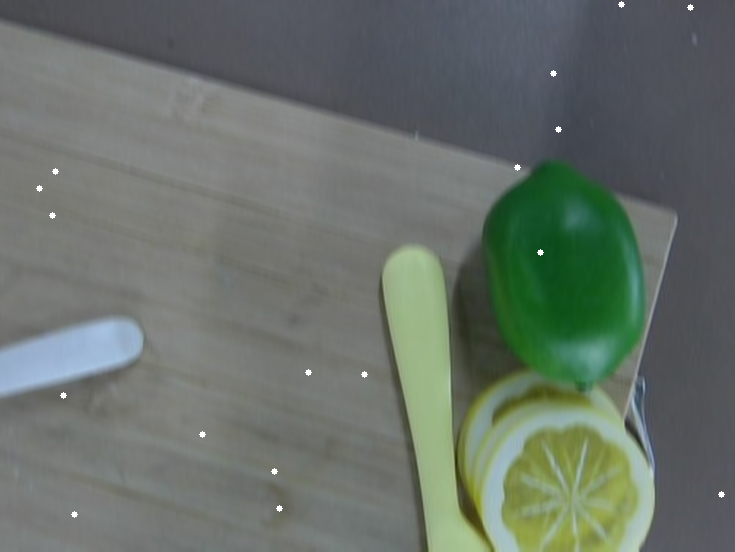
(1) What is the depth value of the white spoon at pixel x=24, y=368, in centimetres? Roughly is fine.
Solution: about 24 cm
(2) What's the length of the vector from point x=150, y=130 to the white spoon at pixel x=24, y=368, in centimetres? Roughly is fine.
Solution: about 10 cm
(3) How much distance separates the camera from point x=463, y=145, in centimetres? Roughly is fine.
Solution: about 27 cm
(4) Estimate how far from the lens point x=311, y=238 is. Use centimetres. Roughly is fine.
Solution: about 25 cm
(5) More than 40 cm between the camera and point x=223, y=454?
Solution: no
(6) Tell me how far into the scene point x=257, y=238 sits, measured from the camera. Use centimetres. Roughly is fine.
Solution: about 25 cm
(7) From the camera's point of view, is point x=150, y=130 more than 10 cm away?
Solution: yes
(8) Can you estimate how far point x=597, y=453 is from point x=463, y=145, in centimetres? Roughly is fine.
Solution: about 13 cm
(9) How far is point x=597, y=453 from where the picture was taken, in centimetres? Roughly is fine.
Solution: about 23 cm
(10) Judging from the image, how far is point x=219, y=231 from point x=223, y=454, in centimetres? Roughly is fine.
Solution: about 8 cm
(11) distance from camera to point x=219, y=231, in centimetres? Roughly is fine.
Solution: about 26 cm
